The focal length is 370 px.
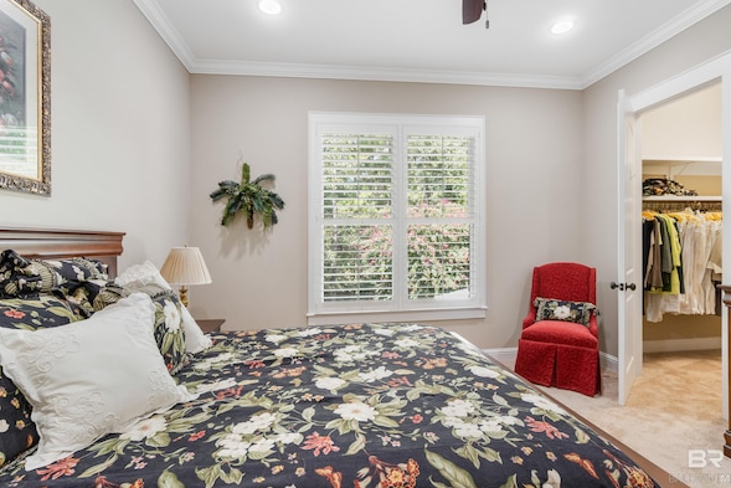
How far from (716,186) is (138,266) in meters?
5.54

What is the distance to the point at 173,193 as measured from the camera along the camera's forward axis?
302cm

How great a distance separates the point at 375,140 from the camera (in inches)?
140

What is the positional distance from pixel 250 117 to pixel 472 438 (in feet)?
10.7

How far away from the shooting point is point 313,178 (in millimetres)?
3494

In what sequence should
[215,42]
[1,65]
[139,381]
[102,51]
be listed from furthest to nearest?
[215,42]
[102,51]
[1,65]
[139,381]

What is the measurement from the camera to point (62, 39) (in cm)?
173

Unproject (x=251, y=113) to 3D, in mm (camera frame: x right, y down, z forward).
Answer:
(-1055, -1210, 3432)

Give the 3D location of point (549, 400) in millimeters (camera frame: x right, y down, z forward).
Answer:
(683, 580, 1366)

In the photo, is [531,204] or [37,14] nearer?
[37,14]

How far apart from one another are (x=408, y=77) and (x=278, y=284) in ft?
7.70

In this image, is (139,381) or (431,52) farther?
(431,52)

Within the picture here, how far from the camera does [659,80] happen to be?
2871 millimetres

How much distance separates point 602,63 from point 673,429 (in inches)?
120

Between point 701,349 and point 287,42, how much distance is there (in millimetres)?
5262

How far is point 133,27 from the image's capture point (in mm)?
2376

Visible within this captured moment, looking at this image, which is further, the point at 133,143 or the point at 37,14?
the point at 133,143

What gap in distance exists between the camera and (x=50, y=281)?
53.4 inches

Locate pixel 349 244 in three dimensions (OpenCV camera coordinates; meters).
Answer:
(-0.15, 0.00, 3.55)

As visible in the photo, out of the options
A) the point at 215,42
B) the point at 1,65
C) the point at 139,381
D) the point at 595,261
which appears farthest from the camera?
the point at 595,261

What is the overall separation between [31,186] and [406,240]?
272 centimetres

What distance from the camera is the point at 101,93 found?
6.66ft

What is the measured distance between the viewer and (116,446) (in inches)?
39.0
